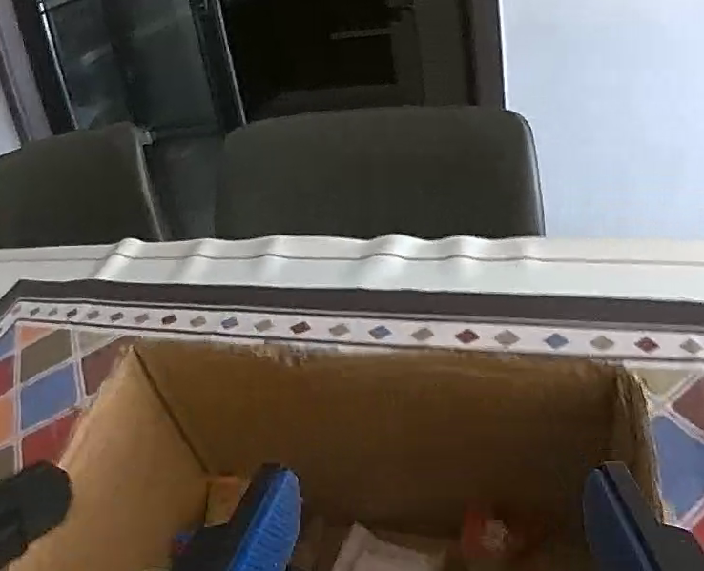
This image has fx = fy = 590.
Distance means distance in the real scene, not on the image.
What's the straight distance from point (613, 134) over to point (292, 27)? About 8.2 ft.
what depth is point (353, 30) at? About 10.2 ft from the camera.
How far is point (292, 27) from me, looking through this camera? Roughly 10.5 ft.
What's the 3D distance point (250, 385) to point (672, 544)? Just about 0.7 ft.
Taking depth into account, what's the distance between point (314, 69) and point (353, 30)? About 1.1 ft, straight-line.
